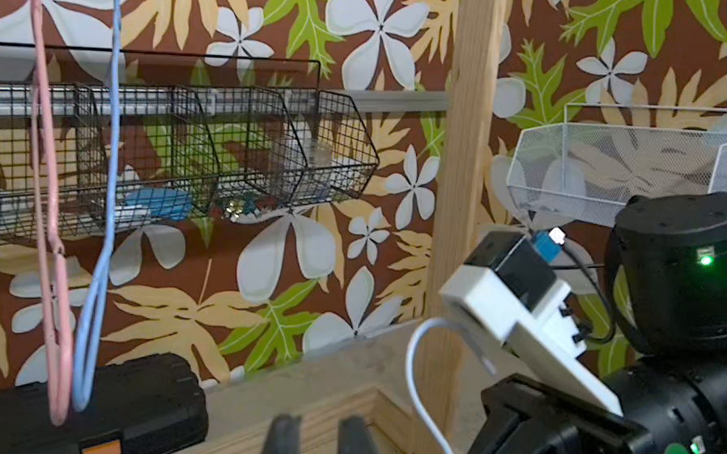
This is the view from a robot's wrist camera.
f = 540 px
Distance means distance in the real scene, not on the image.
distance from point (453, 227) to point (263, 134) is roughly 31.9 cm
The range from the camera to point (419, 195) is 103.4 cm.
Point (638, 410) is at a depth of 28.9 cm.
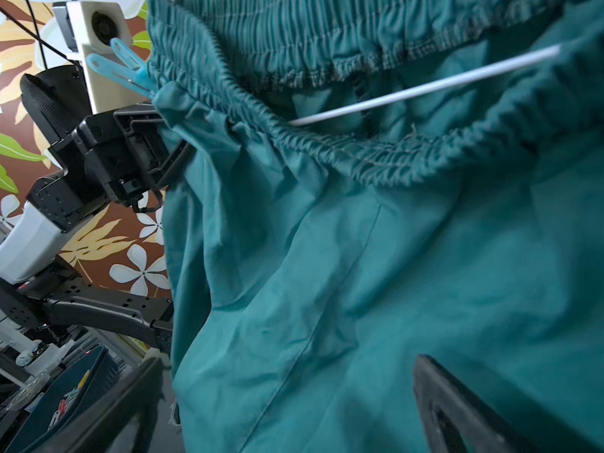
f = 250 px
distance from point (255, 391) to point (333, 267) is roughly 9.2 cm
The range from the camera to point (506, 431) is 6.5 cm.
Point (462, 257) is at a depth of 11.0 cm.
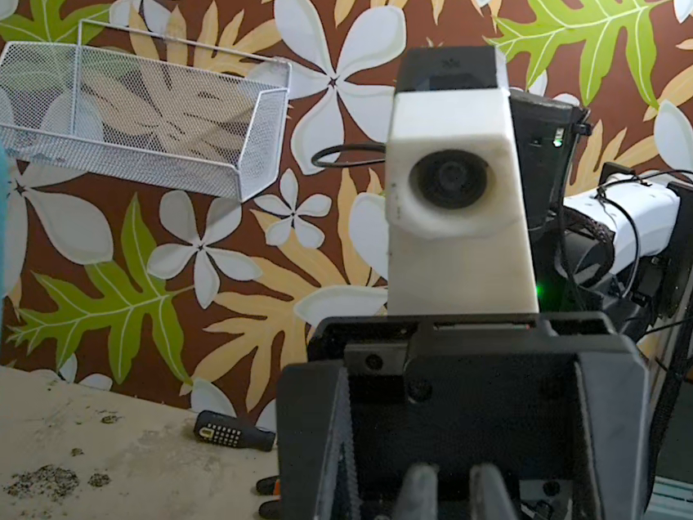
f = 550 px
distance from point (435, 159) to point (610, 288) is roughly 20.6 cm
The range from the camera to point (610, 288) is 29.1 cm.
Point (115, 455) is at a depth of 66.2 cm.
